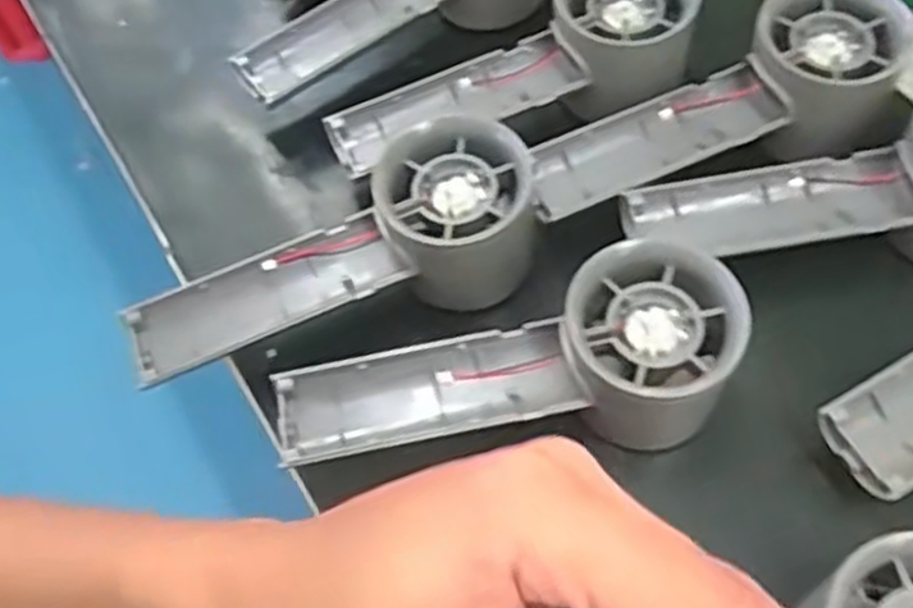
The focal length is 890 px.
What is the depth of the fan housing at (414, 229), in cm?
33.7
